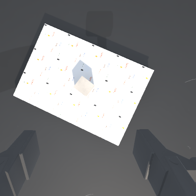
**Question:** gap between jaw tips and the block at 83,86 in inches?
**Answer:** 5.7 inches

